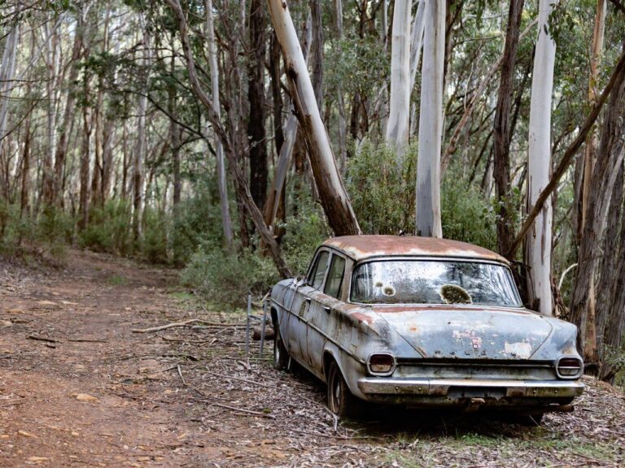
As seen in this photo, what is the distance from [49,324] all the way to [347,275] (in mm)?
6398

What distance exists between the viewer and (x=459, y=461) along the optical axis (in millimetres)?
5352

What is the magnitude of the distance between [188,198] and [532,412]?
1968 cm

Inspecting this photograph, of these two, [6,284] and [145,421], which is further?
[6,284]

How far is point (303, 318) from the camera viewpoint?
24.6 feet

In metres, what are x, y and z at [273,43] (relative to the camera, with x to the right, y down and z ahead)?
(-1.06, -5.11, 21.08)

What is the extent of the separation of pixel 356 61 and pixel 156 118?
20.6 meters

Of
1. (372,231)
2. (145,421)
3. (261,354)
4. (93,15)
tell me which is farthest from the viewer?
(93,15)

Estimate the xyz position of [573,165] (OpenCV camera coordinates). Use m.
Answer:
(9.49, -2.50, 28.62)

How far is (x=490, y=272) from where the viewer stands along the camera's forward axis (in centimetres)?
688

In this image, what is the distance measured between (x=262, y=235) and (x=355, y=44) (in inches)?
345

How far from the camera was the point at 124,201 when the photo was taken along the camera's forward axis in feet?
97.7

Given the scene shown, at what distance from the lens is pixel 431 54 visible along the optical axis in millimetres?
11336

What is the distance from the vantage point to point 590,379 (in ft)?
29.4

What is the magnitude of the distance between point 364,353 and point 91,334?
6317mm

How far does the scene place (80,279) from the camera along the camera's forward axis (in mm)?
19703

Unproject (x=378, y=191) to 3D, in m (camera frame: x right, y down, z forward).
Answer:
(0.98, -0.63, 11.66)

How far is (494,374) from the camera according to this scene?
5801 mm

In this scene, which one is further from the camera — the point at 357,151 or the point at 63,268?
the point at 63,268

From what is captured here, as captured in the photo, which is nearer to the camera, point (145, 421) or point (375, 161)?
point (145, 421)

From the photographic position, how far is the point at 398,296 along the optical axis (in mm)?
6504

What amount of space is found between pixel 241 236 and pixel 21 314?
7.05 metres

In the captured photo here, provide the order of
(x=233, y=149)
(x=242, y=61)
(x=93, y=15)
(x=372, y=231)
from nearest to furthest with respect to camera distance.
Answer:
(x=372, y=231), (x=233, y=149), (x=242, y=61), (x=93, y=15)
